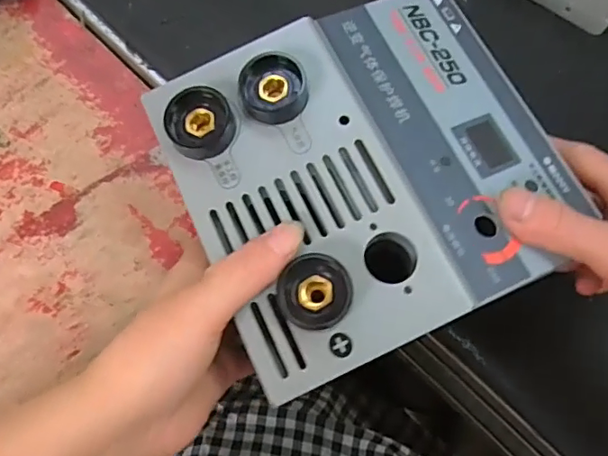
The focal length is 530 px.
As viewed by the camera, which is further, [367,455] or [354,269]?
[367,455]

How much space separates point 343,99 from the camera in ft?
0.794

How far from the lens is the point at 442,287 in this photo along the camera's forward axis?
0.219m

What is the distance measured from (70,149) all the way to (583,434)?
353mm

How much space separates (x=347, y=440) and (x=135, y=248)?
223mm

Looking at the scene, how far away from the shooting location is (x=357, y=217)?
0.229m

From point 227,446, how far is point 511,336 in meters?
0.236

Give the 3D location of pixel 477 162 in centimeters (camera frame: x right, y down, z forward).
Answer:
(7.9, -3.0, 24.4)

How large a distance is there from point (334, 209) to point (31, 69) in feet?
0.893

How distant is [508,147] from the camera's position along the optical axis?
0.815 ft

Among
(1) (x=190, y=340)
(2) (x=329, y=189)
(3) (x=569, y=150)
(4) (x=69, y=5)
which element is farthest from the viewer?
(4) (x=69, y=5)

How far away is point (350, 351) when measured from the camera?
0.215 metres

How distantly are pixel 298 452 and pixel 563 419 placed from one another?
0.666 ft

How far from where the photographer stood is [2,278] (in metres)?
0.318

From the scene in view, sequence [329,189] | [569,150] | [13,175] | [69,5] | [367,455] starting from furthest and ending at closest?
[367,455], [69,5], [13,175], [569,150], [329,189]

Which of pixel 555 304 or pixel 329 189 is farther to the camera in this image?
pixel 555 304

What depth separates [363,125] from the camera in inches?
9.41

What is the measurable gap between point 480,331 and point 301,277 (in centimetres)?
14.0

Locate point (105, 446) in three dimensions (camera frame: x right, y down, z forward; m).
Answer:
(-0.076, 0.084, 0.205)

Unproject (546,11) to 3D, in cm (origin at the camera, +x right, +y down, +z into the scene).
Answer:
(18.3, -16.4, 40.1)

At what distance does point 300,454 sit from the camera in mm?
419

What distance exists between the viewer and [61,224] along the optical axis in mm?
333

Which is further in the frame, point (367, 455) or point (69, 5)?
point (367, 455)
